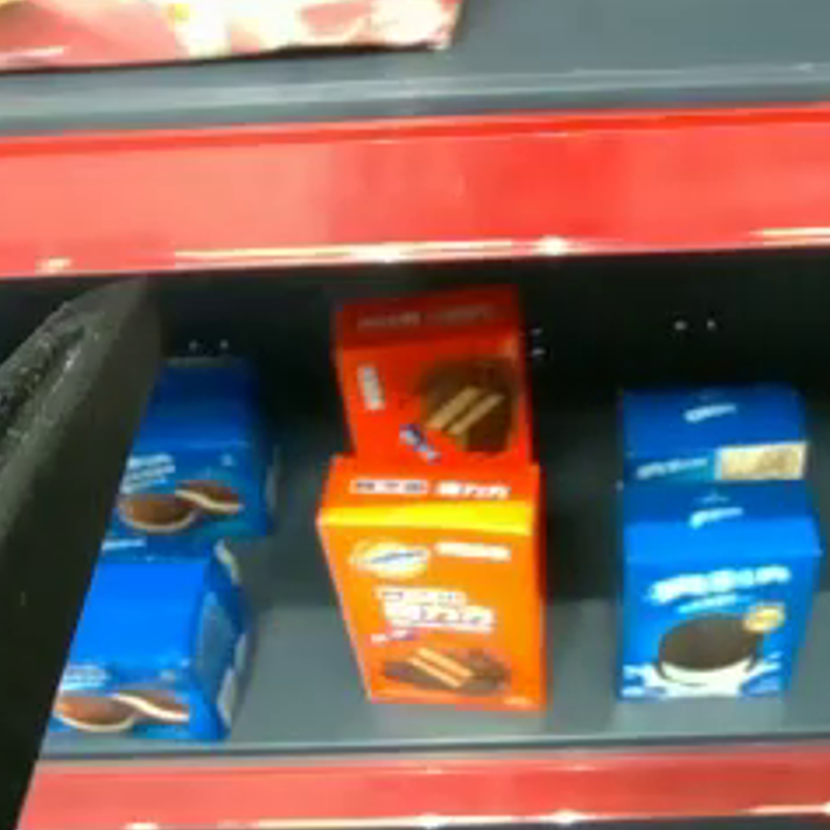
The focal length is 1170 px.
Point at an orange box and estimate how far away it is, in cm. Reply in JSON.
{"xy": [436, 555], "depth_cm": 55.2}
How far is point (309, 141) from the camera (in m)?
0.329
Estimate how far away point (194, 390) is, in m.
0.717
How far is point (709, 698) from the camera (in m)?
0.656
